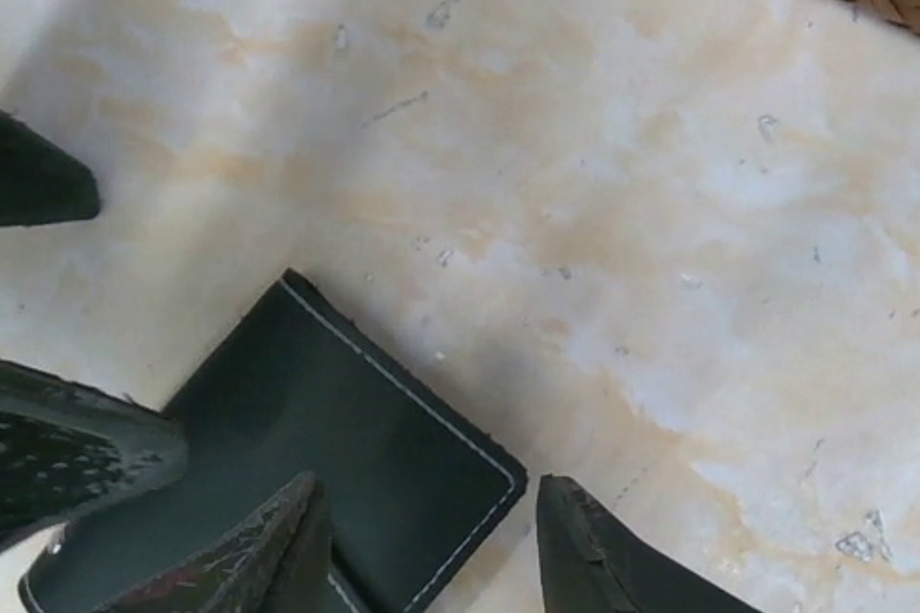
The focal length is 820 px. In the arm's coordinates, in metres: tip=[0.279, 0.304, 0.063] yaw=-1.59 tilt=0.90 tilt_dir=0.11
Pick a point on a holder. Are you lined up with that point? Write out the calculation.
Holder: at (355, 410)
Going straight down, the gripper lands at: (460, 473)
Gap right in the picture ~ -0.023 m
Gap up in the picture ~ 0.014 m
Picture right, in the arm's axes = (cos(yaw), sin(yaw)) = (cos(-1.59), sin(-1.59)) = (-0.019, -1.000)
Picture up, in the arm's axes = (-sin(yaw), cos(yaw)) = (1.000, -0.019)
Move = gap right * picture right + gap up * picture up = -0.023 * (-0.019, -1.000) + 0.014 * (1.000, -0.019) = (0.014, 0.023) m
Target = tip + move = (0.279, 0.304) + (0.014, 0.023) = (0.293, 0.327) m
Distance to move = sqrt(0.014**2 + 0.023**2) = 0.027 m
Lined up (within 0.02 m)? 0.027 >= 0.02, so no
